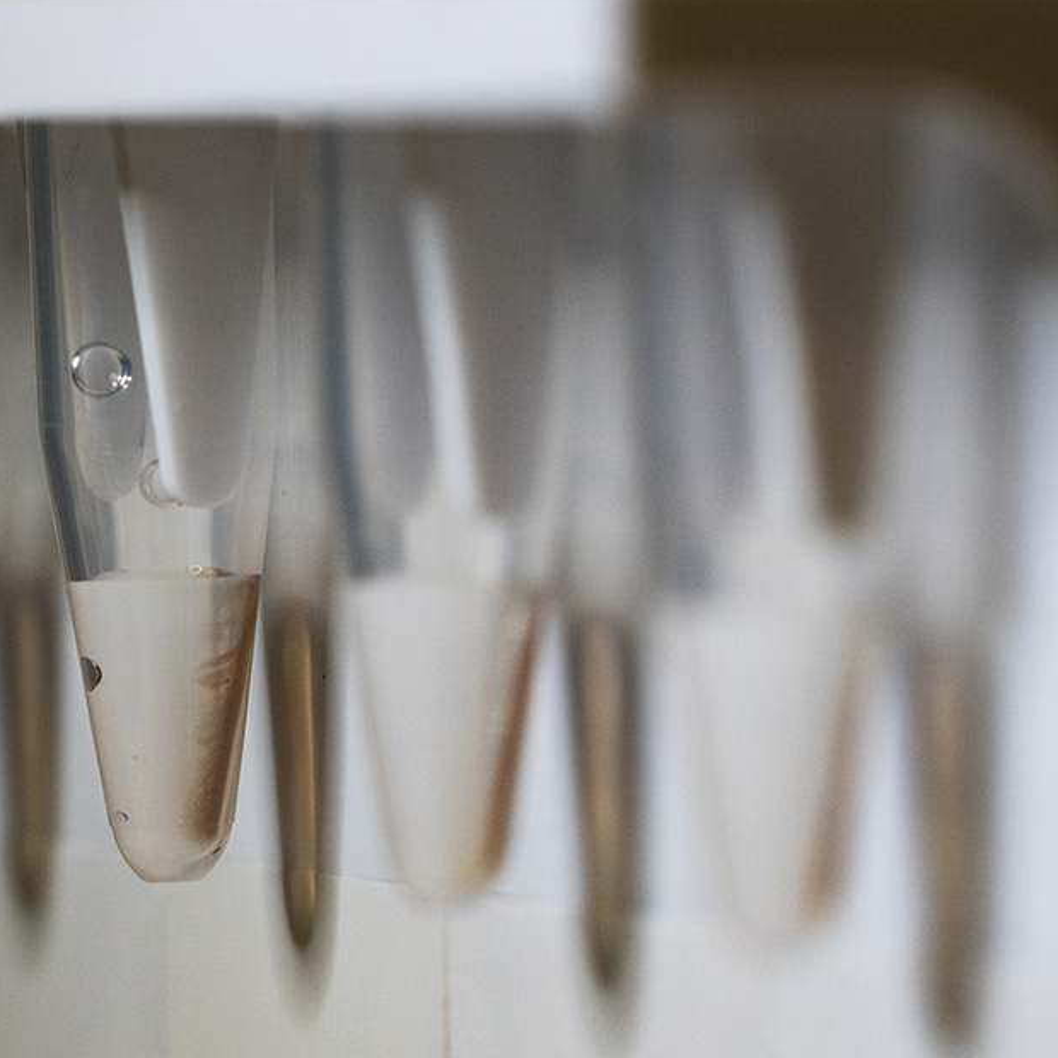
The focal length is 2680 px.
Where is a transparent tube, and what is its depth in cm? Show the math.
Position in the image: (604, 557)
Endpoints: (598, 140), (611, 987)
Apparent size = √((611 - 598)² + (987 - 140)²) = 847 px
Physical size ≈ 3.4 cm
Distance from the camera = focal length · physical size / apparent size = 2680 · 3.4 / 847 = 10.8 cm
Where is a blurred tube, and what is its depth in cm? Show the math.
Position in the image: (951, 523)
Endpoints: (951, 127), (951, 1028)
Apparent size = 1028 - 127 = 901 px
Physical size ≈ 3.4 cm
Distance from the camera = focal length · physical size / apparent size = 2680 · 3.4 / 901 = 10.1 cm
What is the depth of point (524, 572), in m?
0.102
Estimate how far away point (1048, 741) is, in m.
0.104
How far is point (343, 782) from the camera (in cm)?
12.2
